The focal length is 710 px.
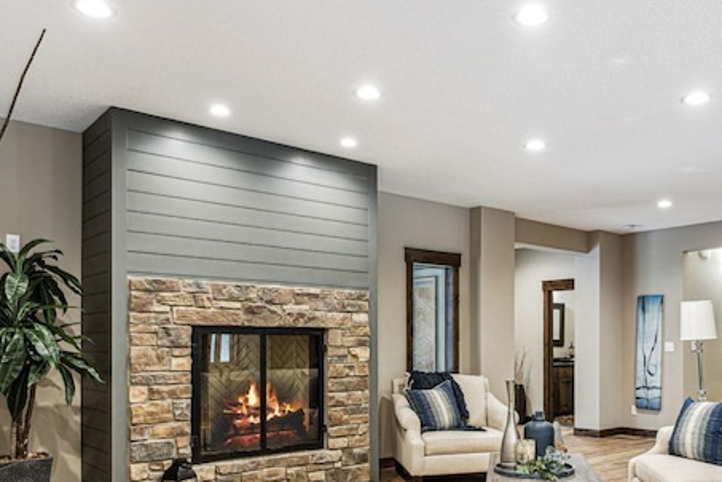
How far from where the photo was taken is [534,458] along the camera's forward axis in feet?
11.9

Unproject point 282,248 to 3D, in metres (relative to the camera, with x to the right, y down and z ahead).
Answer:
(-0.53, 0.08, 5.39)

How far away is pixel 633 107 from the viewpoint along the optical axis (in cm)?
422

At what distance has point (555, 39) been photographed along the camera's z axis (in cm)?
341

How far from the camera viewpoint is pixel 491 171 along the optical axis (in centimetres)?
587

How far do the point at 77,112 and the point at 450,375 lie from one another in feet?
11.5

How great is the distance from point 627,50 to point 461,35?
817 mm

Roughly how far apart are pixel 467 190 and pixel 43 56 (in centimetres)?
364

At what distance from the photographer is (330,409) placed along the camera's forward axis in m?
5.45

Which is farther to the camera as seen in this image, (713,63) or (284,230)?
(284,230)

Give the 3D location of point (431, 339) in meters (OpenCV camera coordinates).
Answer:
(0.71, 0.98, 6.91)

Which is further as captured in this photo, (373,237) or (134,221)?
(373,237)

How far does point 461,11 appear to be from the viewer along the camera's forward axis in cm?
322

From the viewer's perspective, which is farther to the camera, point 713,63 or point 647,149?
point 647,149

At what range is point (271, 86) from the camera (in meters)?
4.28

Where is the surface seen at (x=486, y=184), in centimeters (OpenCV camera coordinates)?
(114, -48, 632)

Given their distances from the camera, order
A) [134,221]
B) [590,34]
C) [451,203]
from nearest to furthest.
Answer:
[590,34] < [134,221] < [451,203]

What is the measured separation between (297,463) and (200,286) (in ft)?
4.82

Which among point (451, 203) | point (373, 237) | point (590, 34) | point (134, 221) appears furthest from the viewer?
point (451, 203)

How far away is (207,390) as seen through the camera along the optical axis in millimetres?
5031

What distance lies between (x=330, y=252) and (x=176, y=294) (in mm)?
1229

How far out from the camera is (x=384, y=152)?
216 inches

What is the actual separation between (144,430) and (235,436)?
0.68 metres
